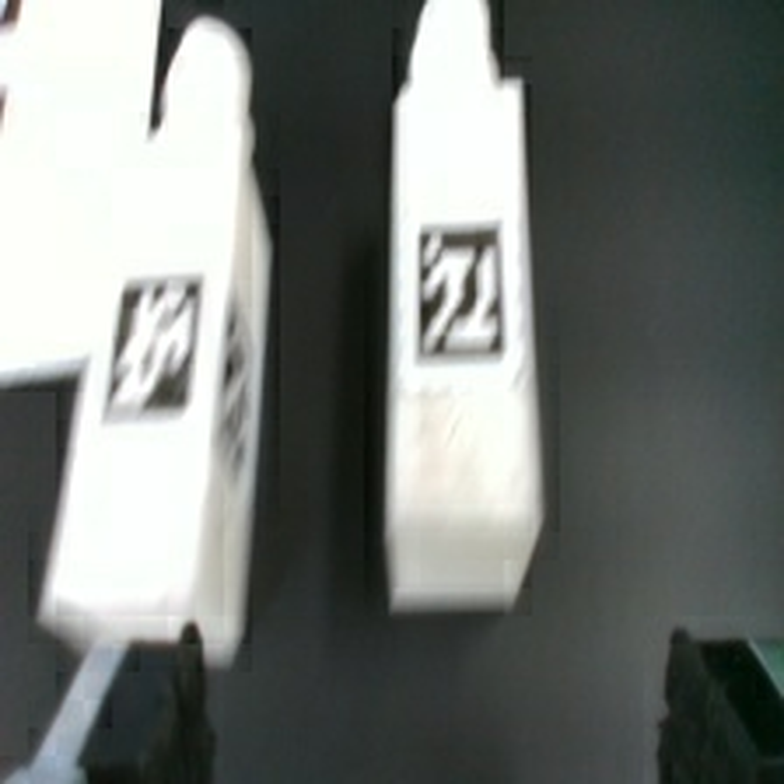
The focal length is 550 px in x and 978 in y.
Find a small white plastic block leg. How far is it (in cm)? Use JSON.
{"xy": [463, 470], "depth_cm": 11.4}
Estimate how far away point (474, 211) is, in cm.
13.0
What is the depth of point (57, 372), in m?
0.157
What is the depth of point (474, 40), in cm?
15.0
